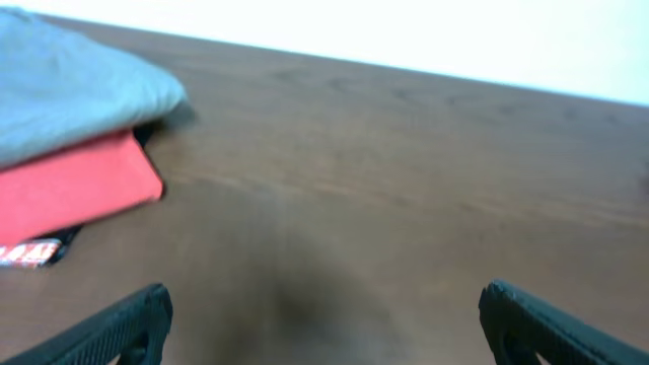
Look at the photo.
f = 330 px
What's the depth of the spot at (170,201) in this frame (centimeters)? 33.4 cm, roughly.
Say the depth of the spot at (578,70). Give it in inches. Estimated at 24.7 in.
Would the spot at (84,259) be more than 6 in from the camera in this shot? yes
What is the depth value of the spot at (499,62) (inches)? About 24.4 in.
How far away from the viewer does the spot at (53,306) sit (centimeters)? Maybe 24.9 cm.
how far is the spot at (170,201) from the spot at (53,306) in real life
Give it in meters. approx 0.125 m
